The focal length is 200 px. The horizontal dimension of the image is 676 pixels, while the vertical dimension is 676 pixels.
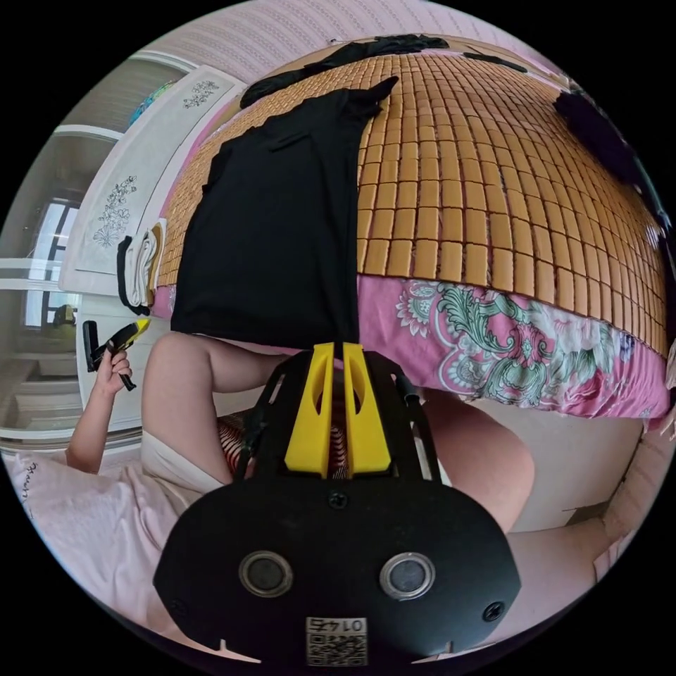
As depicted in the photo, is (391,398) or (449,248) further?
(449,248)

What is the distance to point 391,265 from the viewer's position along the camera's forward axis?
0.556 ft

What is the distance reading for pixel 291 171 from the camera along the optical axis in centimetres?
21.2

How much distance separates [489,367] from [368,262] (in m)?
0.148

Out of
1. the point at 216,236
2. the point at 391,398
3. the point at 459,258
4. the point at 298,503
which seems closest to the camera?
the point at 298,503

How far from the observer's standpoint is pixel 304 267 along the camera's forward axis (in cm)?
20.7

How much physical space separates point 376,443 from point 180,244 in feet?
2.116

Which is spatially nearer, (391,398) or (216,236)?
(391,398)

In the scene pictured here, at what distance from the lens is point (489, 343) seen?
138mm

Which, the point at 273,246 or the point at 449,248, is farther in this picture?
the point at 273,246

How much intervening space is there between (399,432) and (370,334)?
12.5cm

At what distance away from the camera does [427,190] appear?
0.493 feet

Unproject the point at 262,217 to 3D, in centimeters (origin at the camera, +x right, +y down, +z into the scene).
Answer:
(-11.0, -18.2, 23.3)

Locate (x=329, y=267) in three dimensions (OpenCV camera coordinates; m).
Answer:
(-0.010, -0.079, 0.192)

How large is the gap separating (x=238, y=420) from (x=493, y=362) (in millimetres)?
468

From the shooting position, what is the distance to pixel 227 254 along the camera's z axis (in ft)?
0.865

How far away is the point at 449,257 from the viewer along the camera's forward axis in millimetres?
145

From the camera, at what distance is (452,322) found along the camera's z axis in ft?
0.494

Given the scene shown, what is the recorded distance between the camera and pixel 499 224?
0.398 ft

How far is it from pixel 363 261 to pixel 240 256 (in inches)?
7.42

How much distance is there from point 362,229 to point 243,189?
0.258 m

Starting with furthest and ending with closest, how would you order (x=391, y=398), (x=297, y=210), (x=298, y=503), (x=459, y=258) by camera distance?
(x=297, y=210)
(x=459, y=258)
(x=391, y=398)
(x=298, y=503)

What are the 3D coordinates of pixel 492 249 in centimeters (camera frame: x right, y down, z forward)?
(13.2, -8.3, 12.7)
